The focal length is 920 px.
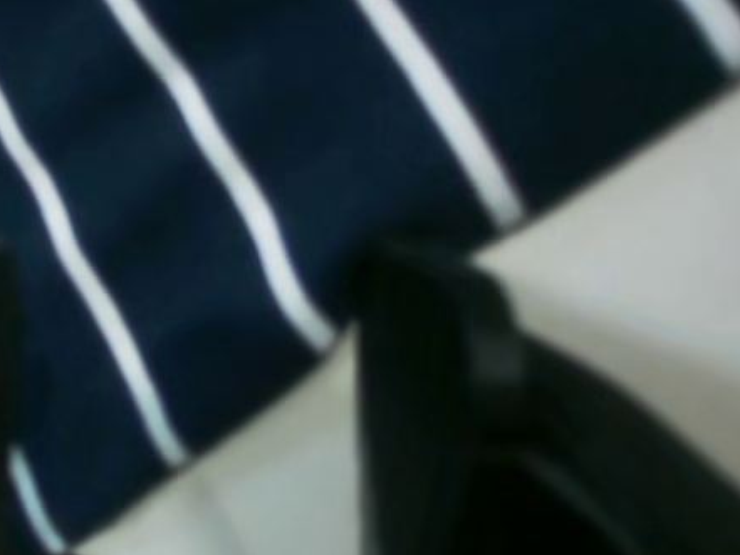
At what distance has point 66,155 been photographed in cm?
12.6

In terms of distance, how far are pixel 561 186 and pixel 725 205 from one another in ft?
0.05

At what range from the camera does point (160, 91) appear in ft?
0.40

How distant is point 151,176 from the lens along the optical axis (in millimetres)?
122

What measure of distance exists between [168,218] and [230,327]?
0.056ft

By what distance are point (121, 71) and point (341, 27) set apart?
3.1 centimetres

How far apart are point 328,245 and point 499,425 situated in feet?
0.14

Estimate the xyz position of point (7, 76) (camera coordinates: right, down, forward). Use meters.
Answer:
(-0.053, -0.029, 0.129)

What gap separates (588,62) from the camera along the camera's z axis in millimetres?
106

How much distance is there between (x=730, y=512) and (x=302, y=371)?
0.185 ft

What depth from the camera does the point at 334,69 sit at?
114 millimetres

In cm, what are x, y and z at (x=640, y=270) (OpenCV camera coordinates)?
(2.7, 0.0, 10.5)

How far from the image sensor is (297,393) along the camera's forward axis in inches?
4.64

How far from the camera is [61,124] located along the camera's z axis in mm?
127

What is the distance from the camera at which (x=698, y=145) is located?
0.10 meters

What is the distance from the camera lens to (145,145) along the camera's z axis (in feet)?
0.40

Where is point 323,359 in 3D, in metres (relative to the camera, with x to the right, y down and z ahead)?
(-0.006, 0.010, 0.115)
